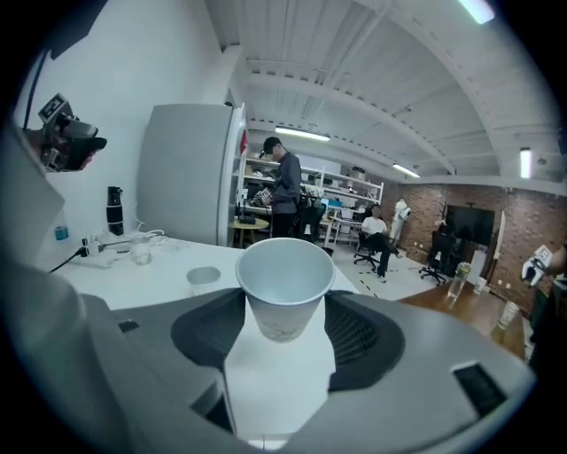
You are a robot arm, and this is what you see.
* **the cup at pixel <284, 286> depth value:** 0.12 meters
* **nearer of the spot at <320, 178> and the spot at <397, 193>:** The spot at <320, 178>
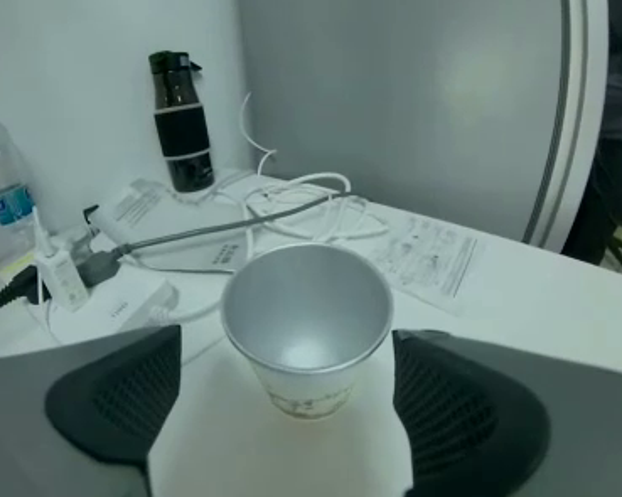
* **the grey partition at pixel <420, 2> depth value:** 0.24 meters
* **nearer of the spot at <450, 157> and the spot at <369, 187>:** The spot at <450, 157>
